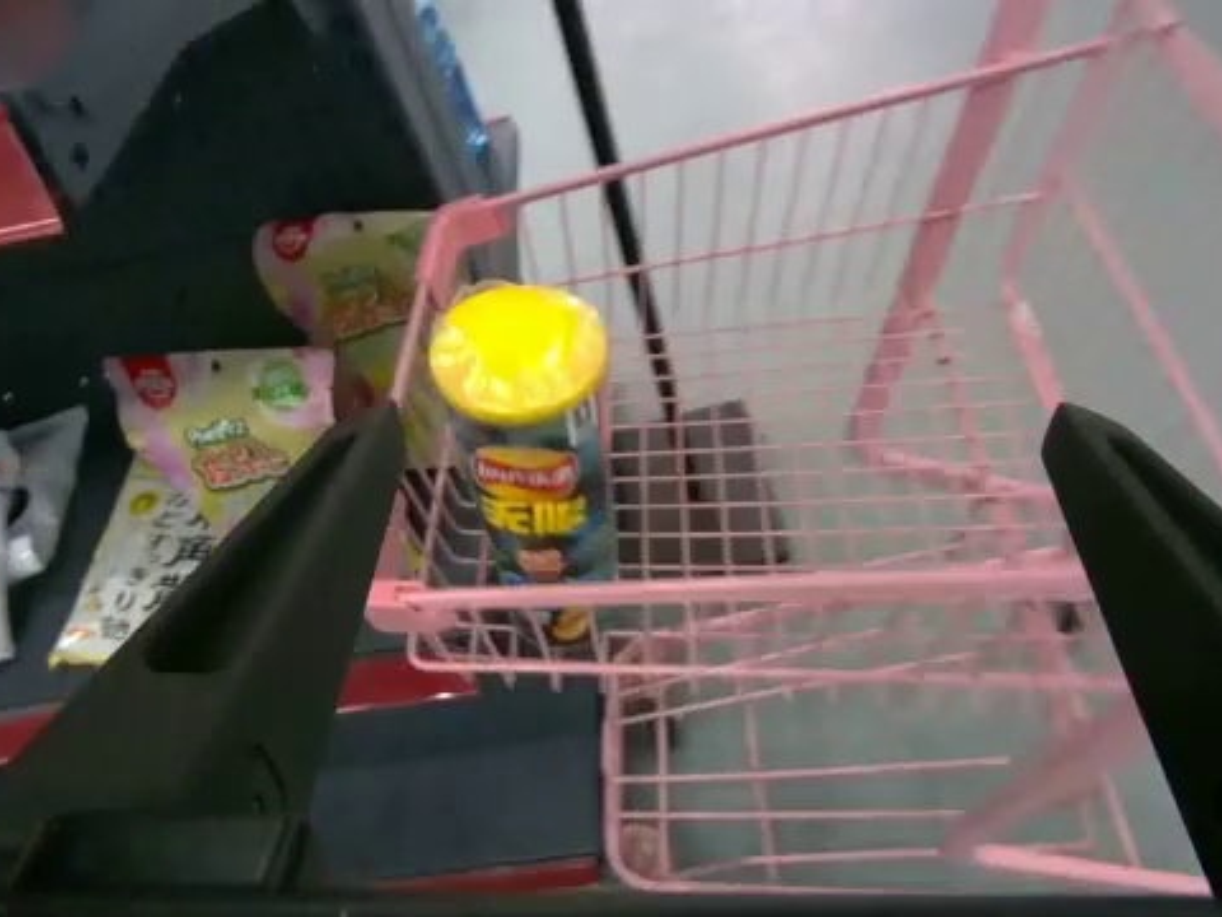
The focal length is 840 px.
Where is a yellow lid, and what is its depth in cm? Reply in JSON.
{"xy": [520, 340], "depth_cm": 32.0}
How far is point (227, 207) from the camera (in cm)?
63.2
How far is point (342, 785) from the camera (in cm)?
94.6
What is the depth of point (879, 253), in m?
1.511
